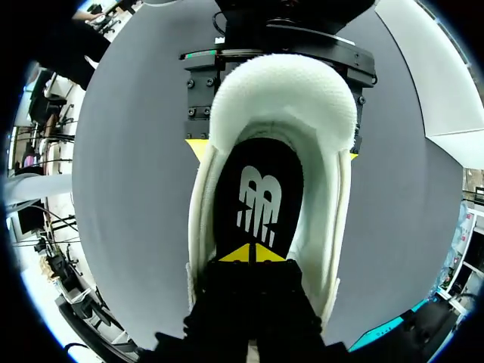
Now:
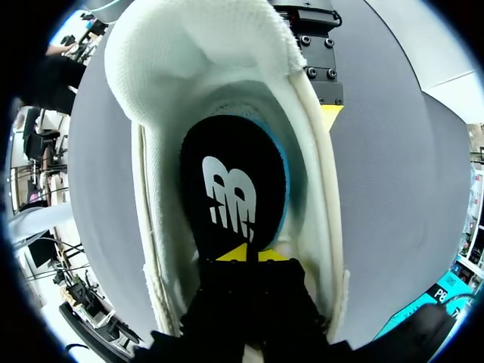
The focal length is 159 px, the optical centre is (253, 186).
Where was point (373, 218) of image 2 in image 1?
[360, 242]
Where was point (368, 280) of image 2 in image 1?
[348, 294]
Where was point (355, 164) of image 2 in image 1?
[353, 196]
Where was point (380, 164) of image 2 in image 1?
[374, 199]
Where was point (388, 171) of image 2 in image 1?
[380, 205]
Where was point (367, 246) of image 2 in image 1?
[351, 265]
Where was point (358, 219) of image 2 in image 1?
[348, 242]
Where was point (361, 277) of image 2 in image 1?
[342, 291]
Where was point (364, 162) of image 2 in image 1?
[361, 196]
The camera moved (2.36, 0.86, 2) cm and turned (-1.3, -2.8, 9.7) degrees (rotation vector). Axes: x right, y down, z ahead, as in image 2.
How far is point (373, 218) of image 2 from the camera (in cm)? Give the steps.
Match in image 1: (360, 242)
Lens distortion: too large to triangulate
Estimated depth ~ 12.3 cm
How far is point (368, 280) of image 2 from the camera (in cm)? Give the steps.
Match in image 1: (348, 294)
Lens distortion: too large to triangulate
Estimated depth ~ 13.2 cm
